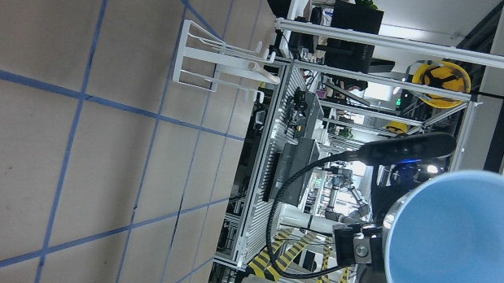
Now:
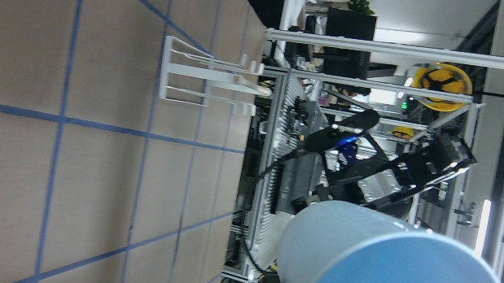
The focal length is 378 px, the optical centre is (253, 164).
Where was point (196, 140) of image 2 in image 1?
[202, 124]
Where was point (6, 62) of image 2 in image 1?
[35, 35]
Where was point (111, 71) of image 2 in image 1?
[131, 51]
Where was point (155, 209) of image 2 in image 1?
[158, 190]
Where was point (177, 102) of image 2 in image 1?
[188, 85]
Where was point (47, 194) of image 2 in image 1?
[62, 170]
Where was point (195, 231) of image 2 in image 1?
[193, 214]
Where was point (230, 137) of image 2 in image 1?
[232, 124]
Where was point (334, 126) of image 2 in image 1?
moved
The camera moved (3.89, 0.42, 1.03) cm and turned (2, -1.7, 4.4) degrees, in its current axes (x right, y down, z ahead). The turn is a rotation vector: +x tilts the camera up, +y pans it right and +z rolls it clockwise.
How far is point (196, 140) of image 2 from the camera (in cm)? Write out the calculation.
In image 1: (202, 124)
Lens distortion: small
Corrected for the turn = (202, 124) rotated by (-2, 1.7, -4.4) degrees = (211, 141)
Parallax in x = 211 - 196 = 15 px
Pixels from centre = 211 - 253 = -42 px
Depth = (focal length * move right - pixels from centre * move ahead) / parallax = (378 * 3.89 - (-42) * 1.03) / 15 = (1470.42 - (-43.26)) / 15 = 1513.68 / 15 = 100.9 cm
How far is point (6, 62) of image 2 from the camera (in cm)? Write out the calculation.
In image 1: (35, 35)
Lens distortion: small
Corrected for the turn = (35, 35) rotated by (-2, 1.7, -4.4) degrees = (43, 68)
Parallax in x = 43 - 6 = 37 px
Pixels from centre = 43 - 253 = -210 px
Depth = (focal length * move right - pixels from centre * move ahead) / parallax = (378 * 3.89 - (-210) * 1.03) / 37 = (1470.42 - (-216.3)) / 37 = 1686.72 / 37 = 45.6 cm
